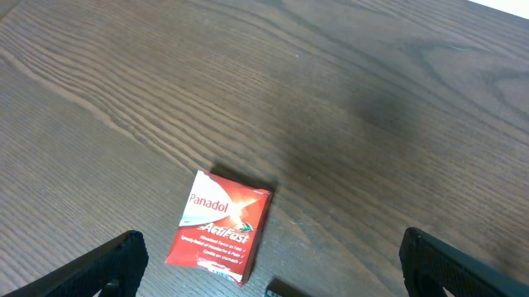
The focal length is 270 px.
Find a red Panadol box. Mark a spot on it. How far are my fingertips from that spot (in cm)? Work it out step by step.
Where the fingertips would meet: at (264, 243), depth ≈ 9.5 cm
Red Panadol box: at (217, 236), depth ≈ 22.8 cm
Ahead = object depth − fingertip depth = 22.8 − 9.5 = 13.3 cm
Right of the fingertips ≈ -4.1 cm
Down from the fingertips ≈ 4.1 cm
Distance = √(ahead² + right² + down²) = √(13.3² + (-4.1)² + 4.1²) = 14.5 cm
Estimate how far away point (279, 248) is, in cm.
25.5
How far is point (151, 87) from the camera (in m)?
0.324
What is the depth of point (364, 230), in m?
0.255
